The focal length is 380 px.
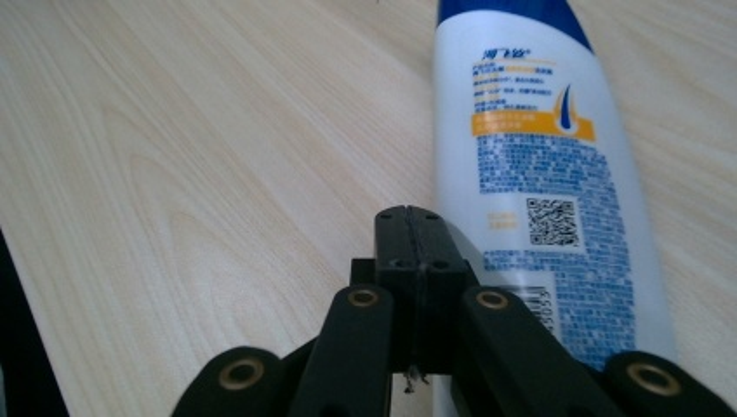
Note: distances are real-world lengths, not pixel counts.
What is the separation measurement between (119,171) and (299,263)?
0.346 ft

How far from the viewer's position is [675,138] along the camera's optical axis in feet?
0.431

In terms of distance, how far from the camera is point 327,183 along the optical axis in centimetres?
15.2

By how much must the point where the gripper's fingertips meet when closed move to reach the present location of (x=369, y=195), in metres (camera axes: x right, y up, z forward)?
(-0.008, 0.011, 0.034)

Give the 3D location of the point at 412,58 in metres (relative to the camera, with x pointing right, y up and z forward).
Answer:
(0.020, 0.067, 0.168)

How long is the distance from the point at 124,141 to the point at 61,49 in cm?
9.7

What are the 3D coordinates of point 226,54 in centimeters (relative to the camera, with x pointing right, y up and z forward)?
(-7.2, 7.9, 19.3)

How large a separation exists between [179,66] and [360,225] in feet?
0.446

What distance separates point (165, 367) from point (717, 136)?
20.9 cm

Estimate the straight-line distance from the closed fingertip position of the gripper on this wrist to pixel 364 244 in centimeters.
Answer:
2.9

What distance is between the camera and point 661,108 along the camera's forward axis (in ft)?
0.448

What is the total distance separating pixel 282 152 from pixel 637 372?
140 millimetres

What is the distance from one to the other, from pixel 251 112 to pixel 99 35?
12.8cm

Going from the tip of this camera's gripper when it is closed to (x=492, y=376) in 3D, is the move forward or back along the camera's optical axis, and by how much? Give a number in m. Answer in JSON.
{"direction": "back", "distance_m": 0.056}

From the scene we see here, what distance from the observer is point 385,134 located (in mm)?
155

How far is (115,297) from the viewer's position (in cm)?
15.0

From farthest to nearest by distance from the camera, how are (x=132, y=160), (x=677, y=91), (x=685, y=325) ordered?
1. (x=132, y=160)
2. (x=677, y=91)
3. (x=685, y=325)

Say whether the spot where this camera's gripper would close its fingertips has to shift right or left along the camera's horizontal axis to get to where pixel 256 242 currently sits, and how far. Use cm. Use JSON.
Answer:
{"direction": "left", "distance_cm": 5.2}

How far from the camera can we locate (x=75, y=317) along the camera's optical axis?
0.493ft

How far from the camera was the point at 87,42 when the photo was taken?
221mm

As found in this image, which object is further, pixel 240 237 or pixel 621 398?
pixel 240 237

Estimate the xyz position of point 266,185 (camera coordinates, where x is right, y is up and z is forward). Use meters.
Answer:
(-0.042, 0.010, 0.157)

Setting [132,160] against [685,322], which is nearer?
[685,322]

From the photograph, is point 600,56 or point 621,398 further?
point 600,56

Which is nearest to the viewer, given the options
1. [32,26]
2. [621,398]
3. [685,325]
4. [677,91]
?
[621,398]

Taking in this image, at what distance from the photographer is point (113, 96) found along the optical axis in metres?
0.198

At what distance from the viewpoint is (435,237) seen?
0.086 metres
